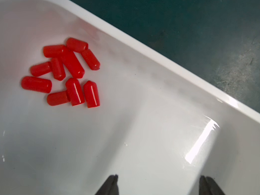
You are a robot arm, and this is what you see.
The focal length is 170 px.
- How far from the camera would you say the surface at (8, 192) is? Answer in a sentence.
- The surface at (8, 192) sits about 173 mm away.
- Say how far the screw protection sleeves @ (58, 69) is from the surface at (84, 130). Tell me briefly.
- Approximately 58 mm.
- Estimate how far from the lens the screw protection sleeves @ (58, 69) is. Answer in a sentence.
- The camera is 168 mm from the screw protection sleeves @ (58, 69).
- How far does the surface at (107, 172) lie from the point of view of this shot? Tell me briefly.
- 178 mm or so.
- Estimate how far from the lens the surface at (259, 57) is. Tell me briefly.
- Somewhere near 160 mm.
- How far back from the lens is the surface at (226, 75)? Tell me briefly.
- Around 164 mm.
